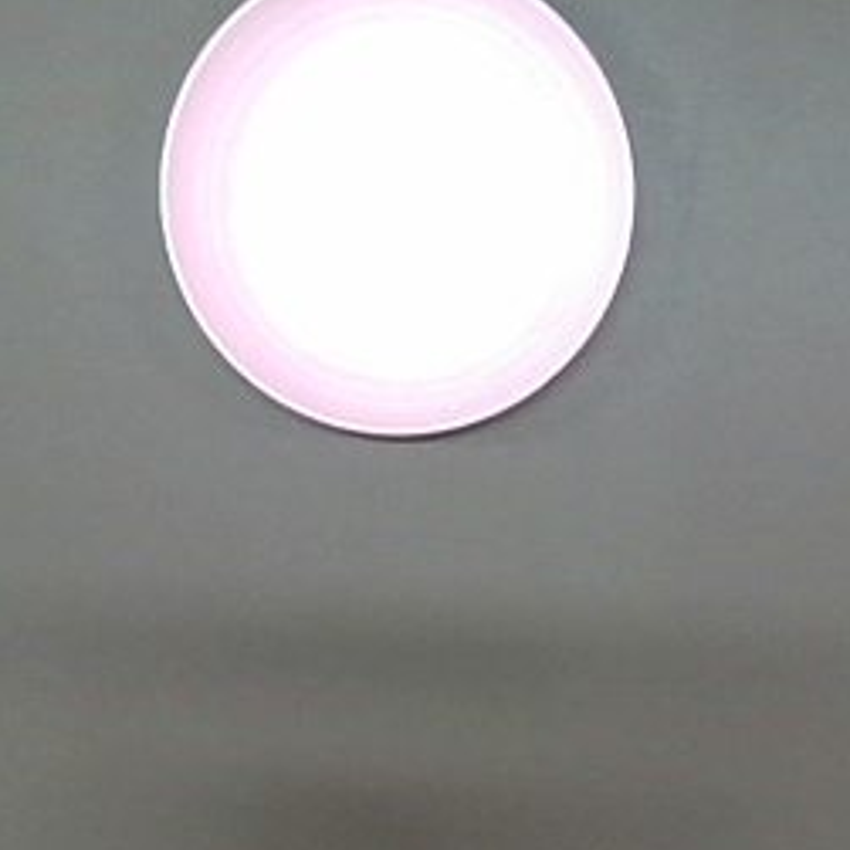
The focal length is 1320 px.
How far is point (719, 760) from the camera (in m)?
0.605
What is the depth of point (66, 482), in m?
0.587
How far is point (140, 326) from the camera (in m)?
0.577
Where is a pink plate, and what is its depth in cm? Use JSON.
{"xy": [394, 191], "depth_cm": 56.1}
